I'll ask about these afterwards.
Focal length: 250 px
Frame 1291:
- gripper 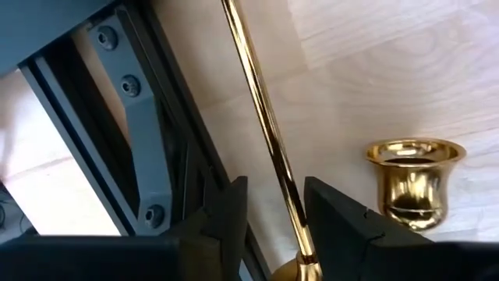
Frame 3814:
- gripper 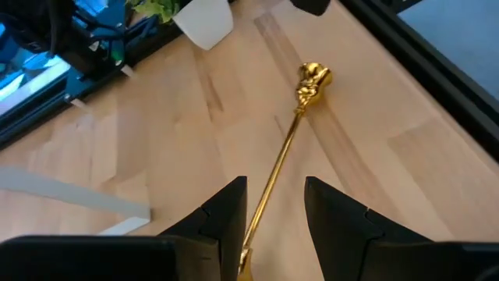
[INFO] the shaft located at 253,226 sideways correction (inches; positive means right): -0.4
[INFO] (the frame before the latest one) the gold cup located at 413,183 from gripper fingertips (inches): 2.1
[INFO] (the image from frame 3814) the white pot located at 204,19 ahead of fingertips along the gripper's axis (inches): 9.7
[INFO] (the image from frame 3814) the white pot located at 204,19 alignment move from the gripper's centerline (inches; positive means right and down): [-2.7, -3.6]
